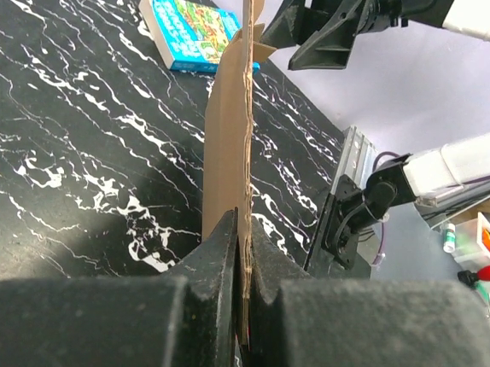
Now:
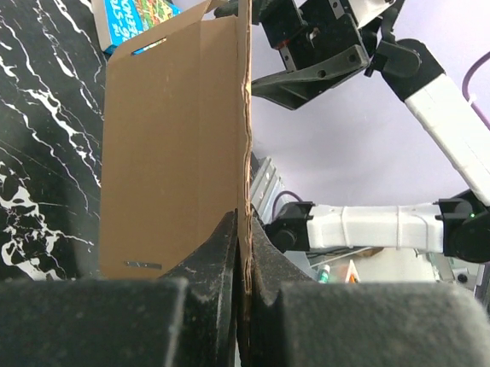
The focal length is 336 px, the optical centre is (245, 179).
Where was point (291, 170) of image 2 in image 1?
[380, 128]
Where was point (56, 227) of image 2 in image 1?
[166, 224]
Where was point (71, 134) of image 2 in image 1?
[160, 145]
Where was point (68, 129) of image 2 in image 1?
[157, 141]
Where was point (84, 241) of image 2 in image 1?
[191, 233]
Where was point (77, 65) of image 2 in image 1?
[151, 86]
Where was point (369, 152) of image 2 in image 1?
[465, 85]
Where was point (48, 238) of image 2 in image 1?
[162, 235]
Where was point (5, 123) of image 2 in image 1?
[108, 147]
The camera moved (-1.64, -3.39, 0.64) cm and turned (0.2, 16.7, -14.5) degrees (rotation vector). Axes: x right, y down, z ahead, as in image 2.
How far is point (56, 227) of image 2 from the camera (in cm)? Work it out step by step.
In image 1: (166, 224)
Lens distortion: small
Without the rotation = (166, 224) rotated by (-0.2, -16.7, 14.5) degrees = (42, 194)
Disparity in y = 194 − 227 = -33 px
Pixels from centre = 194 − 179 = 15 px
Depth = (focal length × move down − pixels from centre × move ahead) ÷ disparity = (336 × (-3.39) − 15 × 0.64) ÷ (-33) = (-1139.04 − 9.6) ÷ (-33) = -1148.64 ÷ (-33) = 34.8 cm
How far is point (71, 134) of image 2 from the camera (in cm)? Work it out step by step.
In image 1: (160, 145)
Lens distortion: small
Without the rotation = (160, 145) rotated by (-0.2, -16.7, 14.5) degrees = (58, 106)
Disparity in y = 106 − 134 = -28 px
Pixels from centre = 106 − 179 = -73 px
Depth = (focal length × move down − pixels from centre × move ahead) ÷ disparity = (336 × (-3.39) − (-73) × 0.64) ÷ (-28) = (-1139.04 − (-46.72)) ÷ (-28) = -1092.32 ÷ (-28) = 39.0 cm
